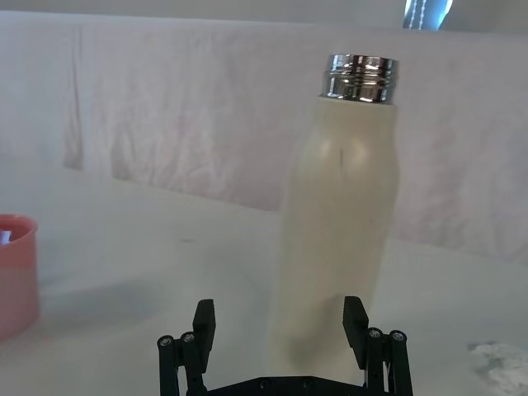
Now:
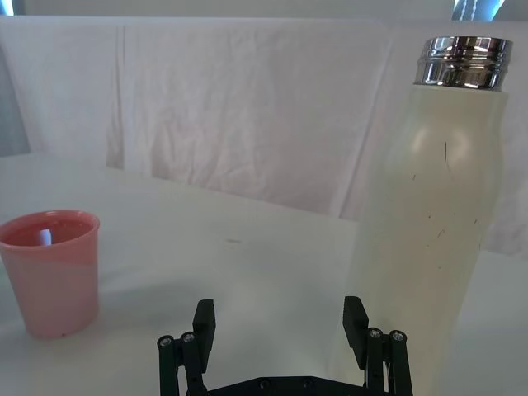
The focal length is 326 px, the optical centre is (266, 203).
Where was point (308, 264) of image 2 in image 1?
[259, 262]
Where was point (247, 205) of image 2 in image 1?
[206, 205]
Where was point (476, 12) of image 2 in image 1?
[423, 20]
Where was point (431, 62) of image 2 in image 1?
[332, 76]
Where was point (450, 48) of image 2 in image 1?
[346, 65]
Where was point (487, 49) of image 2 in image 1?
[377, 67]
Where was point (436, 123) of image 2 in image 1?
[337, 133]
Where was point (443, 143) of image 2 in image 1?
[342, 152]
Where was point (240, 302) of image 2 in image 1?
[186, 301]
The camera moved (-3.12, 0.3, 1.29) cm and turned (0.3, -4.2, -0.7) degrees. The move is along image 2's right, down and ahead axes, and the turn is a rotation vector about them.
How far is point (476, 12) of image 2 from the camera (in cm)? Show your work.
Match in image 1: (423, 20)
Lens distortion: small
Corrected for the turn = (423, 20) rotated by (-0.3, 4.2, 0.7) degrees = (455, 17)
Shift in x = 455 - 476 = -21 px
Pixels from centre = 455 - 266 = 189 px
Depth = (focal length * move right - pixels from centre * move ahead) / shift = (326 * (-3.12) - 189 * 1.29) / (-21) = (-1017.12 - 243.81) / (-21) = -1260.93 / (-21) = 60.0 cm
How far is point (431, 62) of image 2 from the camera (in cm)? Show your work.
Match in image 1: (332, 76)
Lens distortion: small
Corrected for the turn = (332, 76) rotated by (-0.3, 4.2, 0.7) degrees = (359, 77)
Shift in x = 359 - 431 = -72 px
Pixels from centre = 359 - 266 = 93 px
Depth = (focal length * move right - pixels from centre * move ahead) / shift = (326 * (-3.12) - 93 * 1.29) / (-72) = (-1017.12 - 119.97) / (-72) = -1137.09 / (-72) = 15.8 cm
